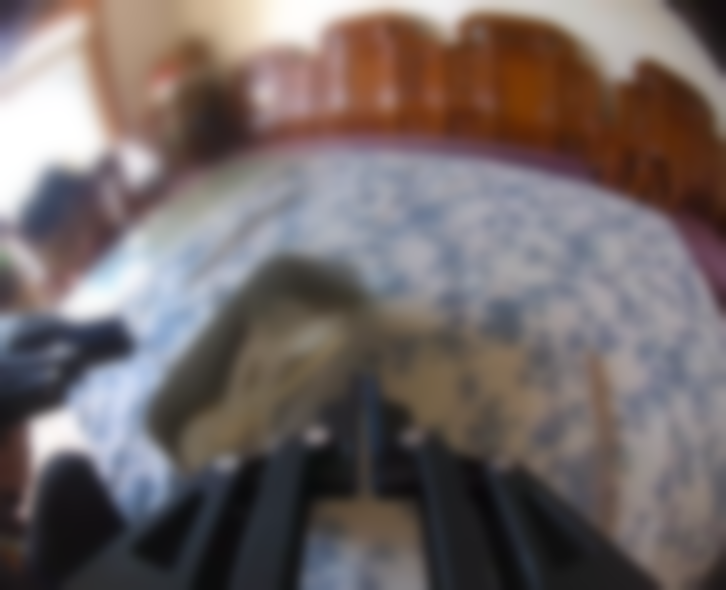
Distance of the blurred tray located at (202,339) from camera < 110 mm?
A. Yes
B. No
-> B.
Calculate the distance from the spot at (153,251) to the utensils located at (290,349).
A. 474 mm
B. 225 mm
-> A.
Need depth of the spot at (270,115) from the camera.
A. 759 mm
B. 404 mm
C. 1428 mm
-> C.
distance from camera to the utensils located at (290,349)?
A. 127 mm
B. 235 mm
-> B.
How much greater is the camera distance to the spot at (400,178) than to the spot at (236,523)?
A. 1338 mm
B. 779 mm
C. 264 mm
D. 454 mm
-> D.
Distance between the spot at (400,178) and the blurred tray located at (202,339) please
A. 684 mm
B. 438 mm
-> B.
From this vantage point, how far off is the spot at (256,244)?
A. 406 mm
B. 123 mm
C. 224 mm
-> A.
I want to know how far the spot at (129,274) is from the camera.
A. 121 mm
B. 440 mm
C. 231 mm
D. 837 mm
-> B.
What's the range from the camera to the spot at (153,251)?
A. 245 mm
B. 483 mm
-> B.
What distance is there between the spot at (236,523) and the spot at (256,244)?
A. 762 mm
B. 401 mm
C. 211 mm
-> B.
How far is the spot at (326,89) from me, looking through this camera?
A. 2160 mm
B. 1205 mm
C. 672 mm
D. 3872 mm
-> B.
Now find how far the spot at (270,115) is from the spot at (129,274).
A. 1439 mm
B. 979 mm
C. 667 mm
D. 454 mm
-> A.
